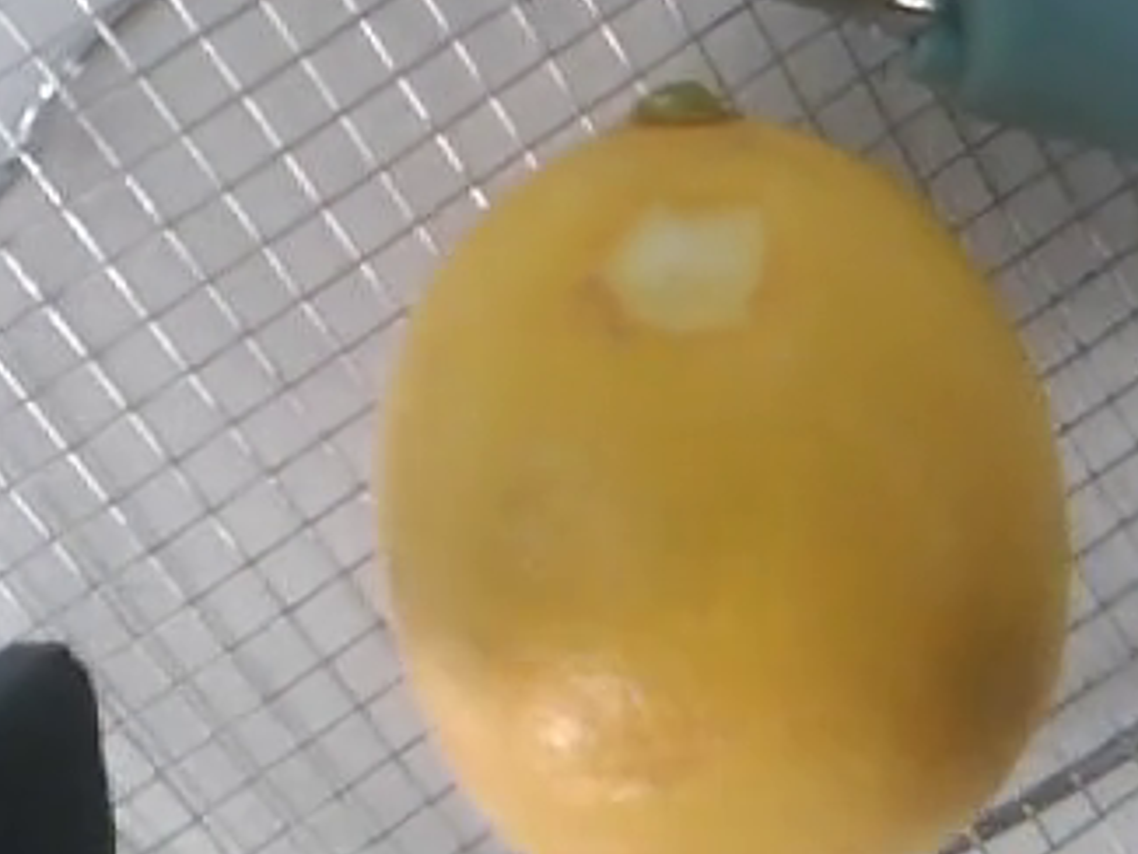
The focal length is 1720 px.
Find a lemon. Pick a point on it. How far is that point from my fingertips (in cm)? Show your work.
Where the fingertips would meet: at (676, 763), depth ≈ 12.0 cm
Lemon: at (723, 540), depth ≈ 11.8 cm
Forward = object depth − fingertip depth = 11.8 − 12.0 = -0.2 cm
Right of the fingertips ≈ 0.3 cm
Down from the fingertips ≈ -1.6 cm
Distance = √(forward² + right² + down²) = √((-0.2)² + 0.3² + (-1.6)²) = 1.6 cm
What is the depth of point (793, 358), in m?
0.121
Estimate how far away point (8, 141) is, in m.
0.159
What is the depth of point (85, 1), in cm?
15.8
